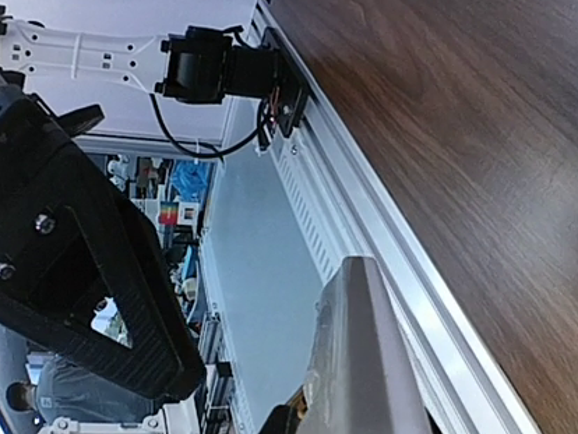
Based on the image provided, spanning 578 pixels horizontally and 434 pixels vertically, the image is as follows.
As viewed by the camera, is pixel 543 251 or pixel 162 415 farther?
pixel 162 415

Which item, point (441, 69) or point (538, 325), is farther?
point (441, 69)

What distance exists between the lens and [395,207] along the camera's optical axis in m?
0.33

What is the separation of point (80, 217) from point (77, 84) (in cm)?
67.1

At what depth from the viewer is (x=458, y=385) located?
261 mm

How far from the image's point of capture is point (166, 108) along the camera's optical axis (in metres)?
0.79

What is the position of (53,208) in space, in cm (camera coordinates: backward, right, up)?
(-13.7, -7.4, 0.1)

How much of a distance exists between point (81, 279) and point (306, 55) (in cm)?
40.0

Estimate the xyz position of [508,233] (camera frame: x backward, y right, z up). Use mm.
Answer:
(-230, 115, -10)

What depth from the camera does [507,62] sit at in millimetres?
228

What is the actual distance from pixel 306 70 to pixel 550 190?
34.7 centimetres

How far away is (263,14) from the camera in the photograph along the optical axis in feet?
2.18

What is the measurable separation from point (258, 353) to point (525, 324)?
0.46m

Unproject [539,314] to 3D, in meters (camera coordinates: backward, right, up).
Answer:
(-0.208, 0.122, -0.051)

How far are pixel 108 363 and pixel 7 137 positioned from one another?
77 mm

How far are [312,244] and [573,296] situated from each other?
0.967 feet

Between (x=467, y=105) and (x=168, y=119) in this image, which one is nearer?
(x=467, y=105)

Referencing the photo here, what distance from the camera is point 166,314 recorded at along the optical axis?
0.461 ft

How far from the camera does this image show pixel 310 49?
490 millimetres

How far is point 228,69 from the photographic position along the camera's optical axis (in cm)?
52.8

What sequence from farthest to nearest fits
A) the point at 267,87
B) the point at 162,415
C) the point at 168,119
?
the point at 162,415, the point at 168,119, the point at 267,87

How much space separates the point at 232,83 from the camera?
53.7 cm

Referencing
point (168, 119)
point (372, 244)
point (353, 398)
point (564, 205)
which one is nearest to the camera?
point (353, 398)
